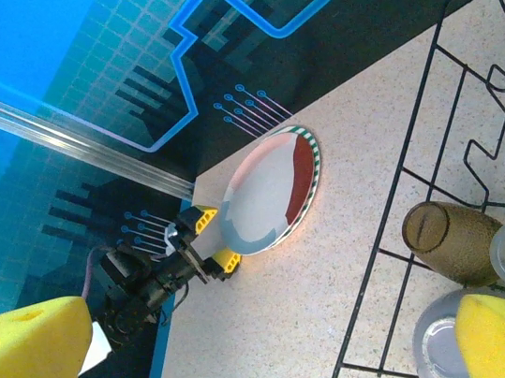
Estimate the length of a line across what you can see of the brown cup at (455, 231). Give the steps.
Real size ≈ 6.5 cm
Endpoints: (443, 275), (462, 207)
Apparent size = √((462 - 443)² + (275 - 207)²) = 71 px
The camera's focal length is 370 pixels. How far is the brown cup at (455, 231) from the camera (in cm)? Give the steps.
Depth = focal length × real size / apparent size = 370 × 6.5 / 71 = 33.9 cm
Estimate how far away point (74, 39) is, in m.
0.628
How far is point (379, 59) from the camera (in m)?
0.615
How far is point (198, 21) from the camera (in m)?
0.583
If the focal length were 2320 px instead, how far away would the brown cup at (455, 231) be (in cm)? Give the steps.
Depth = focal length × real size / apparent size = 2320 × 6.5 / 71 = 212.4 cm
